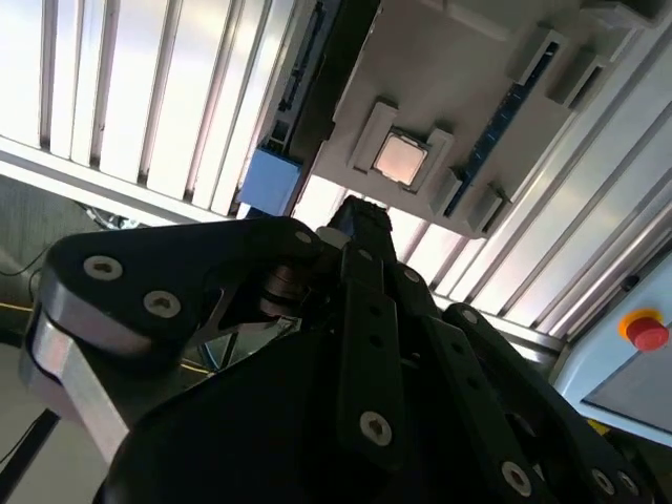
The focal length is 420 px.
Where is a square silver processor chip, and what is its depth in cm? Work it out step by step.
Location: (400, 158)
Endpoints: (390, 177), (410, 138)
Apparent size = sqrt((410 - 390)^2 + (177 - 138)^2) = 44 px
Physical size ≈ 3.3 cm
Depth = focal length * physical size / apparent size = 420 * 3.3 / 44 = 31.5 cm
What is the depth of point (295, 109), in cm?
16.7
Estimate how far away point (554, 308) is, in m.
0.413
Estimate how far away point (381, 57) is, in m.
0.288
